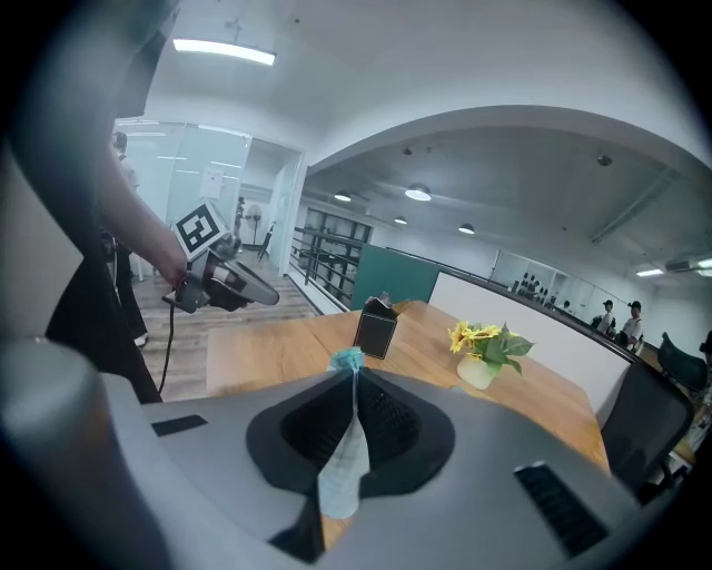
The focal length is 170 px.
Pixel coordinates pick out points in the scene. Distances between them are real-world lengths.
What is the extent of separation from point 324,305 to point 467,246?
4.91m

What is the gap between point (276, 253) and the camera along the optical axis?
296.3 centimetres

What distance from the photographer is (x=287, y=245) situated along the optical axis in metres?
2.79

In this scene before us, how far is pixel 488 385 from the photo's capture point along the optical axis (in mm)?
359

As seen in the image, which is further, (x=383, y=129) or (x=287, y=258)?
(x=287, y=258)

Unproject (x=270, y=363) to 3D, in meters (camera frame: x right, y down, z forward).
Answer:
(-0.184, 0.167, 0.316)

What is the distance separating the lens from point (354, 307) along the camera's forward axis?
1.44 m

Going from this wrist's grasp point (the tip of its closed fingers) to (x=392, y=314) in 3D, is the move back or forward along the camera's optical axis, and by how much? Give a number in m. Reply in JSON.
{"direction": "forward", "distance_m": 0.284}

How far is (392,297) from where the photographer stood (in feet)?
3.90

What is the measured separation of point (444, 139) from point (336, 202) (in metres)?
3.31

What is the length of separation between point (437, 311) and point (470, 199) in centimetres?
452.4

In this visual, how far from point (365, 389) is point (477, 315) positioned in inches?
35.04

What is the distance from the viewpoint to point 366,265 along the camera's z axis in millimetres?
1332

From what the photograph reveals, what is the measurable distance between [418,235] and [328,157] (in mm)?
3863

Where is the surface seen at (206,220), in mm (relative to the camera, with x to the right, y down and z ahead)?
(-204, -86, 173)

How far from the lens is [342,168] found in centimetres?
375.3

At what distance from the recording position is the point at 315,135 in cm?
226.3

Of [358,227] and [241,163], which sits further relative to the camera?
[358,227]

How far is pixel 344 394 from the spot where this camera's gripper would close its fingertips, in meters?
0.02

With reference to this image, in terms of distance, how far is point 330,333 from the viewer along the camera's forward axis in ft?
1.58

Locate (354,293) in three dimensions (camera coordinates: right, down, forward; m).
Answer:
(-0.029, 0.072, 1.433)

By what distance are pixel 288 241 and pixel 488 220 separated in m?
5.29

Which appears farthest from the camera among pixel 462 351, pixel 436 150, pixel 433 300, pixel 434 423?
pixel 436 150

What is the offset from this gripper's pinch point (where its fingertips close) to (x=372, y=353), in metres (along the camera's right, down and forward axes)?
(0.044, 0.123, 0.308)

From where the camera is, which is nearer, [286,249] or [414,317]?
[414,317]

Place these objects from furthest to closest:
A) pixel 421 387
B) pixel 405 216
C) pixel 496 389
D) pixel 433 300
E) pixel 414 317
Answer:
pixel 405 216
pixel 433 300
pixel 414 317
pixel 496 389
pixel 421 387

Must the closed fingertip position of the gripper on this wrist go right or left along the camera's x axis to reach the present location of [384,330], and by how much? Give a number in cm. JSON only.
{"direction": "right", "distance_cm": 7.0}
